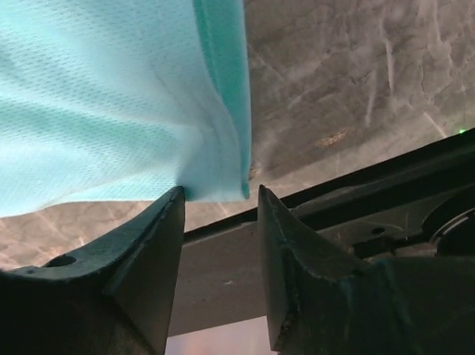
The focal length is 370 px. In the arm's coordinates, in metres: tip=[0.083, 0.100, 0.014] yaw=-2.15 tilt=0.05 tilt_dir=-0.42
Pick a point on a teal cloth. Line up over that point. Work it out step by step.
Teal cloth: at (89, 70)
Where the gripper would land: (220, 186)
Gap right in the image ≈ -0.037 m
Gap up in the image ≈ 0.061 m
Image right, in the arm's axes = (cos(yaw), sin(yaw)) = (cos(-2.15), sin(-2.15)) = (-0.547, -0.837)
Image up, in the arm's axes = (-sin(yaw), cos(yaw)) = (0.837, -0.547)
Move = gap right * image right + gap up * image up = -0.037 * (-0.547, -0.837) + 0.061 * (0.837, -0.547) = (0.071, -0.002) m
Goal = tip + move = (0.083, 0.100) + (0.071, -0.002) = (0.154, 0.098) m
Length of the move = sqrt(0.071^2 + (-0.002)^2) = 0.071 m
Already lined up (within 0.02 m)? 0.071 >= 0.02, so no
